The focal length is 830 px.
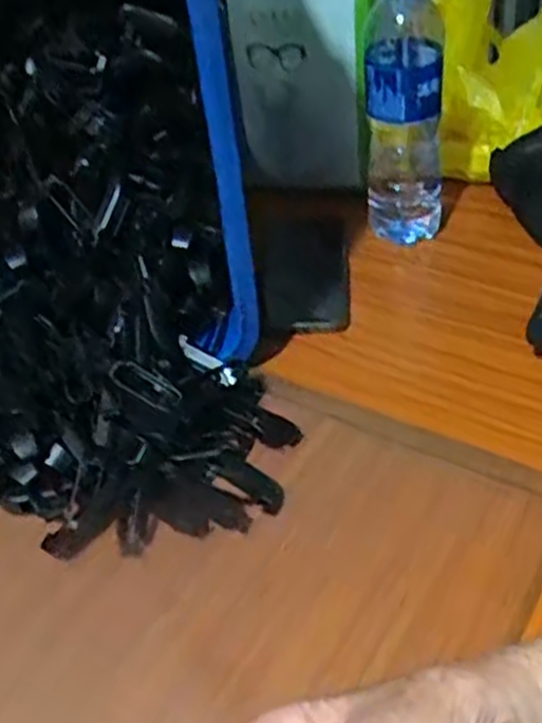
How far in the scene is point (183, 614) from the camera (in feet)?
1.57

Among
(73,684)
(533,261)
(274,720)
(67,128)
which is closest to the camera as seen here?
(274,720)

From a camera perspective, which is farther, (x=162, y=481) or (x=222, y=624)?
(x=162, y=481)

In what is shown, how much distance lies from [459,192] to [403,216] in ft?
0.33

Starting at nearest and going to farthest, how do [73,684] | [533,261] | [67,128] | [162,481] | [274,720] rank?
[274,720] < [73,684] < [162,481] < [67,128] < [533,261]

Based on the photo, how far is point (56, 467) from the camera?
21.10 inches

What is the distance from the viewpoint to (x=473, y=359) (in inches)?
24.33

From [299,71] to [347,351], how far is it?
0.29 meters

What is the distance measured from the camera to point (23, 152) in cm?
58.0

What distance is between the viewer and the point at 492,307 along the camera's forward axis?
2.190 feet

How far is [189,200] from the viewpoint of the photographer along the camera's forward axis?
0.58m

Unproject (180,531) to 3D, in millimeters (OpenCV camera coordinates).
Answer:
(-55, 104, 513)

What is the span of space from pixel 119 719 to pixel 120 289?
0.946 feet

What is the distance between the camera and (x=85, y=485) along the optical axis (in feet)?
1.73

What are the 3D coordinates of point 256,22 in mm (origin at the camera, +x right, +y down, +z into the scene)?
(-14, -325, 783)

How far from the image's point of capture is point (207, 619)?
475 mm

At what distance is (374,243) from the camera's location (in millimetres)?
748

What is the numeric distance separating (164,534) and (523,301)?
1.139 feet

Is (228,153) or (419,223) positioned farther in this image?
(419,223)

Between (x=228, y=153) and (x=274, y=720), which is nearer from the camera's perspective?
(x=274, y=720)

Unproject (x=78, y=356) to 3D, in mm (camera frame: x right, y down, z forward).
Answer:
(-131, -3, 572)

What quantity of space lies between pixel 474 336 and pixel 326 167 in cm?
24.6

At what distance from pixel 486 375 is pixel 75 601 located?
322 millimetres
